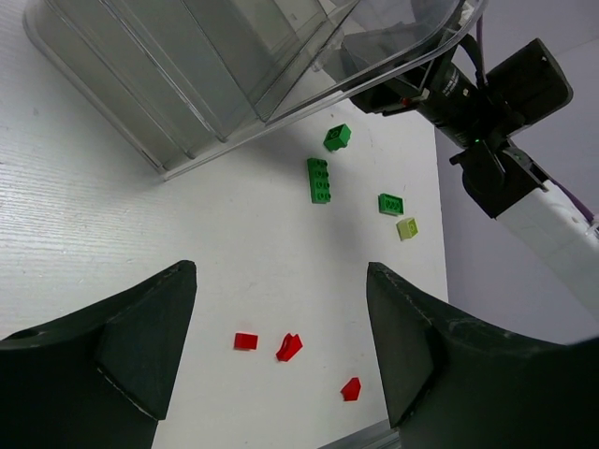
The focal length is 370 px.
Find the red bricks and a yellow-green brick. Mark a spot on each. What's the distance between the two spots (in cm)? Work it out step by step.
Red bricks: at (288, 347), depth ≈ 44.6 cm
Yellow-green brick: at (407, 229), depth ≈ 68.4 cm
Offset in the image plane ≈ 26.1 cm
Depth offset = 68.4 - 44.6 = 23.8 cm
Total distance = √(offset in the image plane² + depth offset²) = √(26.1² + 23.8²) = 35.3 cm
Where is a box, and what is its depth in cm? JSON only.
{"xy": [188, 76], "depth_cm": 25.5}
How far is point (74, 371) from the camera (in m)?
0.070
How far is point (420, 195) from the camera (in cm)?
77.6
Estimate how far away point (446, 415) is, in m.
0.071
